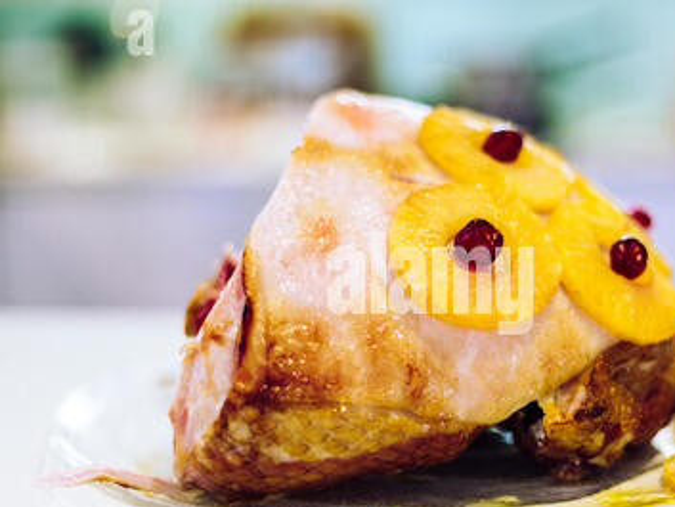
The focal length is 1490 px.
Can you tell how far the cranberry garnish at column 477, row 242 is from the camera, in meters?
Answer: 0.660
How far does the roasted meat joint extend at its longest, in meters?
Answer: 0.273
Give your best guess for how wide the pineapple ring at column 454, row 280 is. (Unit: meters)
Answer: 0.078
Would a 0.04 m slot accommodate the cranberry garnish at column 477, row 242 widthwise? Reply YES or NO.
Answer: YES
Estimate how far from the lens the roasted meat joint is. (Unit: meters)
Answer: 0.653
